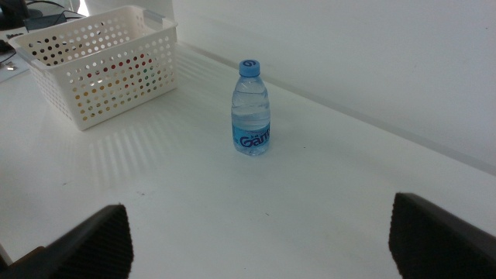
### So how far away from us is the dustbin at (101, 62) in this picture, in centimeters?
61.6 centimeters

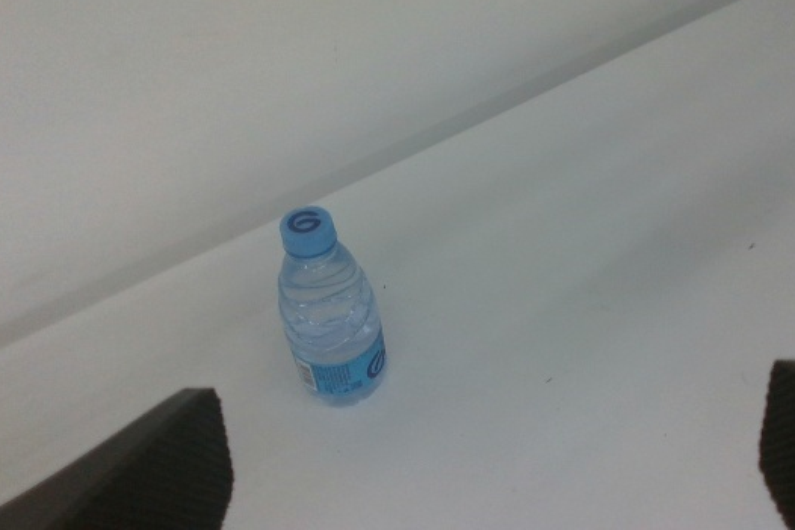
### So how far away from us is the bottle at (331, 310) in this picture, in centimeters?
42.8 centimeters

